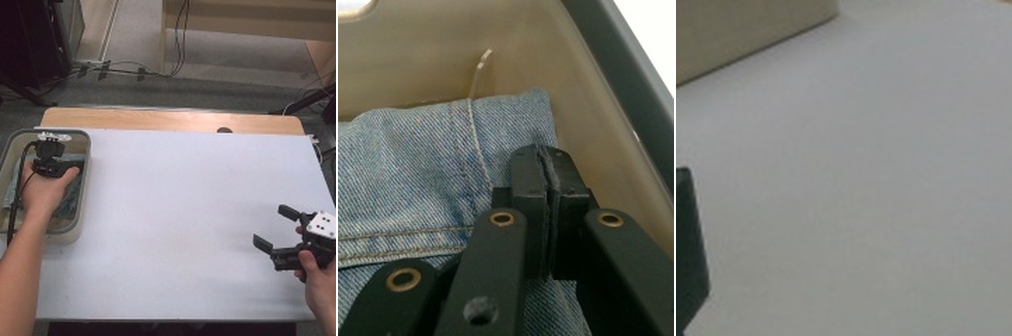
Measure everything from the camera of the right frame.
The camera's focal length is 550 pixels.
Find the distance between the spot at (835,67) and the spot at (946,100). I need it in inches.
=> roughly 4.3 in
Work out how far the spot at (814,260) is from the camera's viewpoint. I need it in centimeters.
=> roughly 27.1 cm
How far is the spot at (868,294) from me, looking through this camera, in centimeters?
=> roughly 24.7 cm
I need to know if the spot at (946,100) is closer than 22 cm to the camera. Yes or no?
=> no
